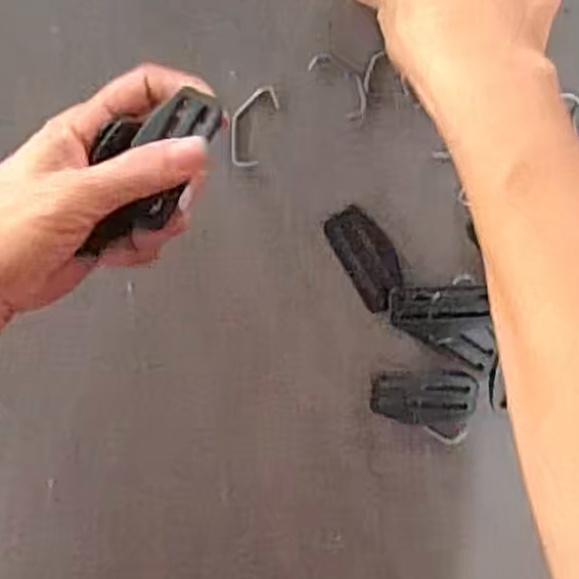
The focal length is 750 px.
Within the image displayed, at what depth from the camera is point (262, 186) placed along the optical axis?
15.29 inches

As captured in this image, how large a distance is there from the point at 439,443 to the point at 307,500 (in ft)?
0.259

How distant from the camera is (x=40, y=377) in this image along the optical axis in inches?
16.29

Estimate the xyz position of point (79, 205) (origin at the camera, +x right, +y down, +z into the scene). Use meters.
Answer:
(-0.079, -0.033, 0.285)

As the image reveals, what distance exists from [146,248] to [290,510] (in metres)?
0.192

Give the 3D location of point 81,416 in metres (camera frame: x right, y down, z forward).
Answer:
(-0.111, 0.066, 0.422)

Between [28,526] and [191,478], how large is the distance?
0.299 ft

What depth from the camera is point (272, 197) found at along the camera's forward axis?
15.36 inches

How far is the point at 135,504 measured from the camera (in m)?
0.434

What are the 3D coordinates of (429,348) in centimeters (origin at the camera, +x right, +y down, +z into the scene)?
(7.6, 3.0, 41.5)

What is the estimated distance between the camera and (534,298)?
0.252 meters

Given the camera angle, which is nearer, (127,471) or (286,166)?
(286,166)

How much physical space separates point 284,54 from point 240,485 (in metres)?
0.232

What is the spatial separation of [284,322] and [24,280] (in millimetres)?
149

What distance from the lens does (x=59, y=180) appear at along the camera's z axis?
0.289 meters

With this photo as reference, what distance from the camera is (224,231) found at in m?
0.394

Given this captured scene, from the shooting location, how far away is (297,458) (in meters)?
0.428

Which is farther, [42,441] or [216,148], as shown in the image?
[42,441]

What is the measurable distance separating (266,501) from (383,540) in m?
0.072

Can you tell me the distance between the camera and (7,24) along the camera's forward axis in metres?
0.367

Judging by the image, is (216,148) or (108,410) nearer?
(216,148)
